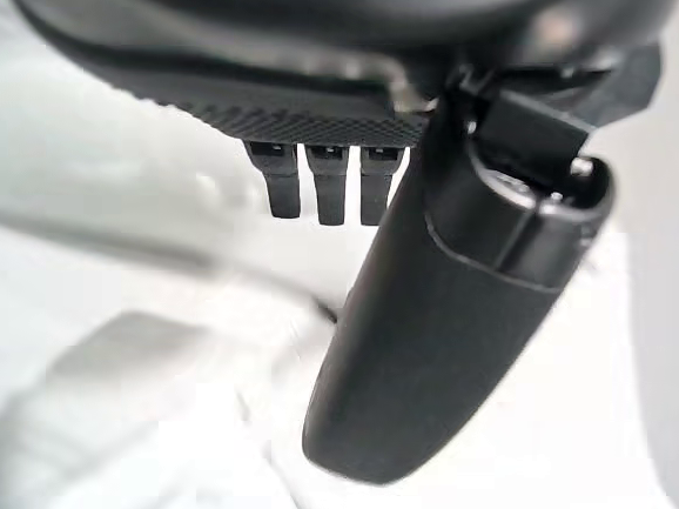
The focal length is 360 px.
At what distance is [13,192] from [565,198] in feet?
0.958

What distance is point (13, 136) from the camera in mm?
237

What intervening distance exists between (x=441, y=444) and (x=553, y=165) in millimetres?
55

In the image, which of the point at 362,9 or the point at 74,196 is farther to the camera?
the point at 74,196

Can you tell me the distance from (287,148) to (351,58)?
0.082 m

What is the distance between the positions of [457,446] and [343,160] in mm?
230

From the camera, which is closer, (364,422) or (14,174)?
(364,422)

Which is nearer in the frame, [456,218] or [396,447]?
[456,218]

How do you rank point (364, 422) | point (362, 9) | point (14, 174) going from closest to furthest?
point (362, 9) < point (364, 422) < point (14, 174)

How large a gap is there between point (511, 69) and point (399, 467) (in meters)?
0.076

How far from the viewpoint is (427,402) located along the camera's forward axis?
0.062 metres

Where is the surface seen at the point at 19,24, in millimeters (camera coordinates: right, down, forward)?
(-212, -153, 251)

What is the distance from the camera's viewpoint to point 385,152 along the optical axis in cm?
11.5

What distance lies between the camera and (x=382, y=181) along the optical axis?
0.140 m

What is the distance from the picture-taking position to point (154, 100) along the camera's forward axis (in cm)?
6.1

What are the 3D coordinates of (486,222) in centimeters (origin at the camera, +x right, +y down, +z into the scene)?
(1.9, -0.4, 4.6)

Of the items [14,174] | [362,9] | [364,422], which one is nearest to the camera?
[362,9]

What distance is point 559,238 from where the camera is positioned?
0.045m

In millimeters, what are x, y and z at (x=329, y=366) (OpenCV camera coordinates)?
(-2, 22, 71)

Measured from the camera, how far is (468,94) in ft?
0.169

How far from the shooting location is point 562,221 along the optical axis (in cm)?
4.4

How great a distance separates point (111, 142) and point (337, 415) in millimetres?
265

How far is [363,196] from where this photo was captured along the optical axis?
15.3 centimetres
